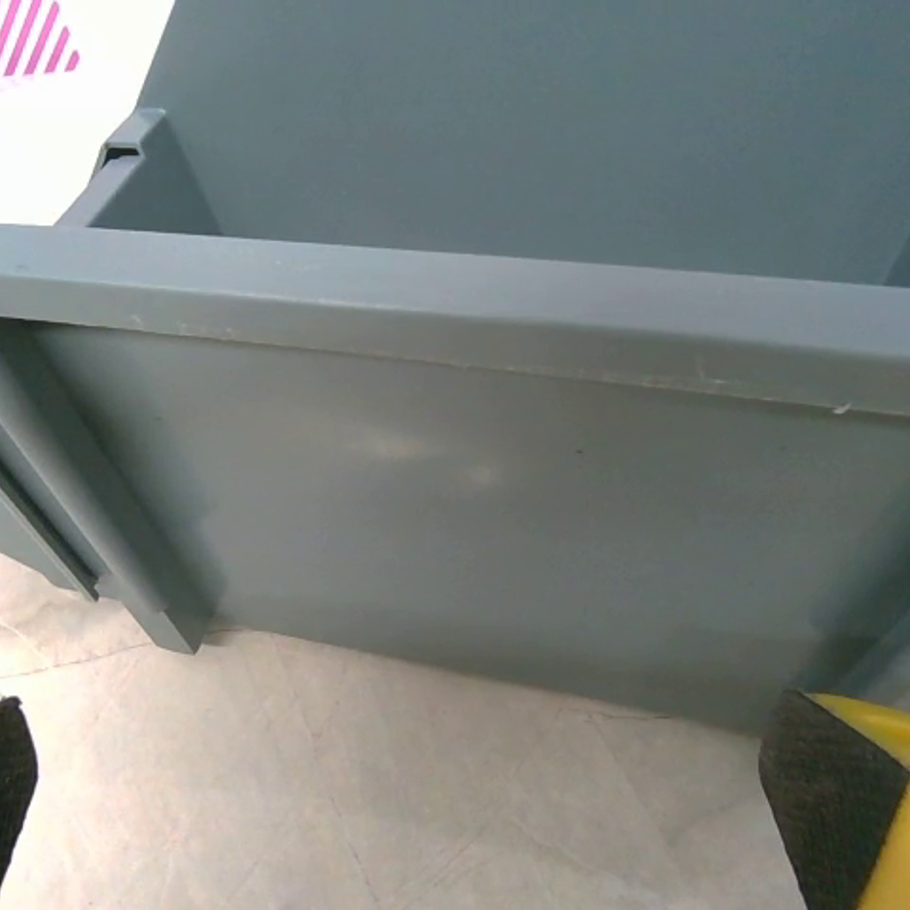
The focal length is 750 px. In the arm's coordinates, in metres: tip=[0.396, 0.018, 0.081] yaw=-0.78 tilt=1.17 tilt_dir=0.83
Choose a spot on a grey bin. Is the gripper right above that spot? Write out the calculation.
Grey bin: at (527, 342)
Where the gripper would land: (428, 868)
Offset right in the image ≈ 0.017 m
Offset up in the image ≈ 0.023 m
Image right, in the arm's axes = (cos(yaw), sin(yaw)) = (cos(-0.78), sin(-0.78)) = (0.711, -0.703)
Image up, in the arm's axes = (-sin(yaw), cos(yaw)) = (0.703, 0.711)
Move = offset right × image right + offset up × image up = 0.017 × (0.711, -0.703) + 0.023 × (0.703, 0.711) = (0.028, 0.004) m
Goal = tip + move = (0.396, 0.018) + (0.028, 0.004) = (0.424, 0.022) m
Length of the move = √(0.028² + 0.004²) = 0.028 m
Lined up (within 0.02 m)? 0.028 ≥ 0.02, so no
